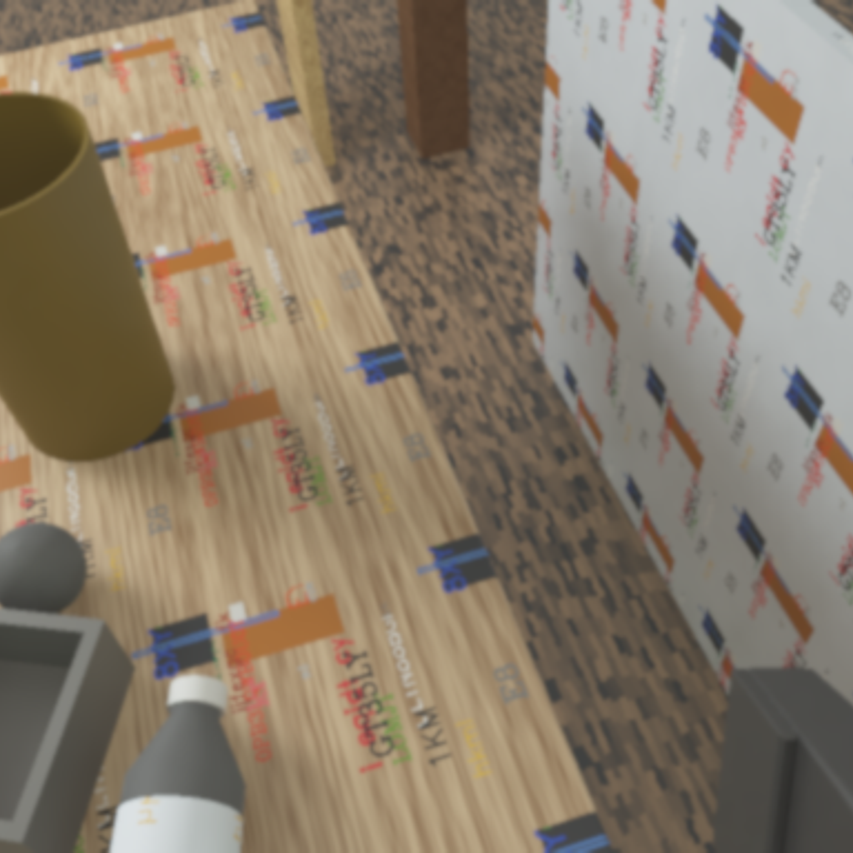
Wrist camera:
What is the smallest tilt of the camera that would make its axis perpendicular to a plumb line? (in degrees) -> 51
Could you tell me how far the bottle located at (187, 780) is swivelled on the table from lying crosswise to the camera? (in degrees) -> 89
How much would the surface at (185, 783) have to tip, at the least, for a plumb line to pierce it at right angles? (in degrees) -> 16
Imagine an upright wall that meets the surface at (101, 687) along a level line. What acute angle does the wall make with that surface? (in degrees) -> 0
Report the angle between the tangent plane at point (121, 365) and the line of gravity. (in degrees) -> 2
